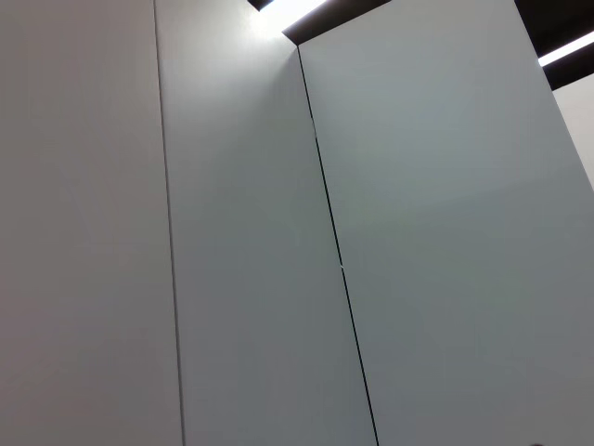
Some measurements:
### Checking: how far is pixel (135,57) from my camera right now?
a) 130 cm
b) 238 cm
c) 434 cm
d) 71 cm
d)

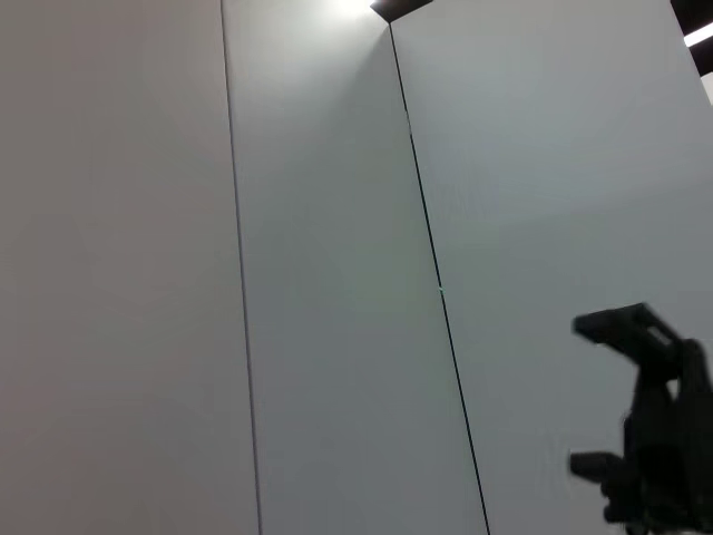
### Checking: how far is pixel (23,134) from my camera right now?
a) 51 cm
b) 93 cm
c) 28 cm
a)

